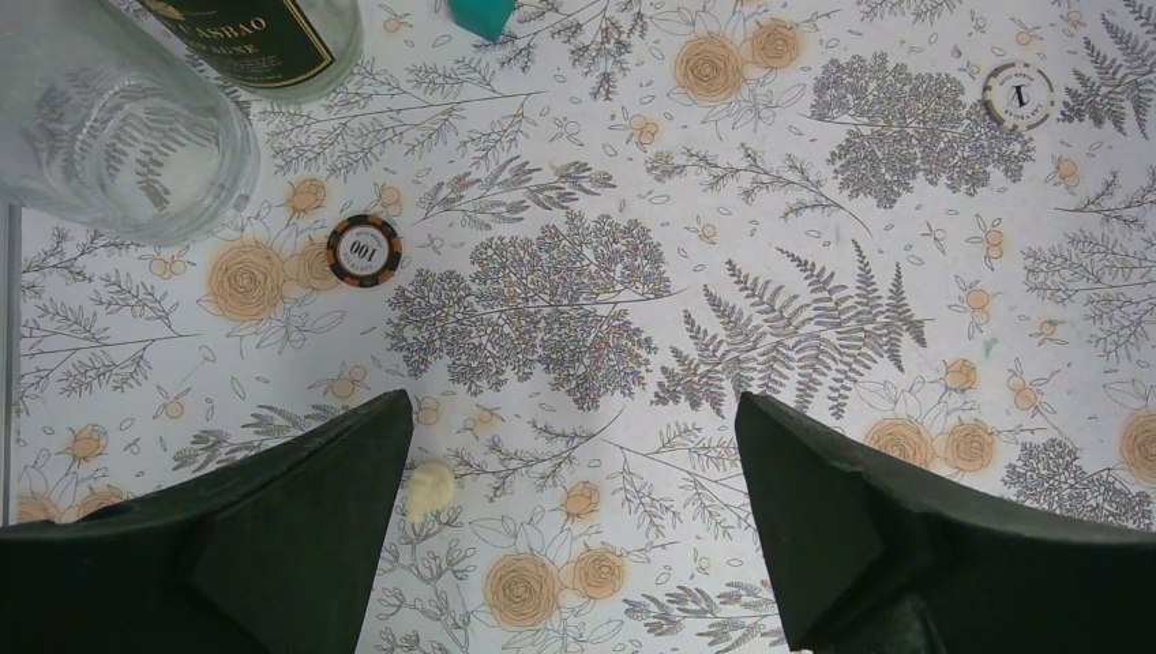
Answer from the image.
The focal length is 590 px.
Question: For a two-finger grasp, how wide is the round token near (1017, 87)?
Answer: The real width of the round token near (1017, 87) is roughly 0.041 meters.

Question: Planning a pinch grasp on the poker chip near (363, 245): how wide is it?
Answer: Edge to edge, the poker chip near (363, 245) spans 0.039 meters.

